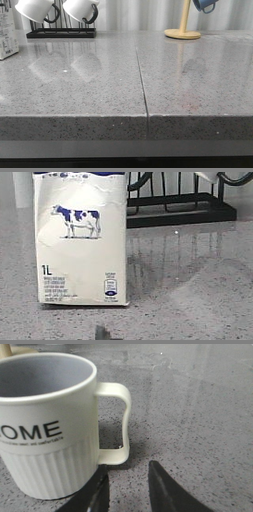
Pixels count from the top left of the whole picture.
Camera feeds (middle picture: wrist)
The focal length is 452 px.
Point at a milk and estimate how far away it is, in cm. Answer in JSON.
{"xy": [80, 187], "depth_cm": 34.7}
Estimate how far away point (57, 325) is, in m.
0.357
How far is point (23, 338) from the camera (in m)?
0.342
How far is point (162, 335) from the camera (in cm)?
33.3
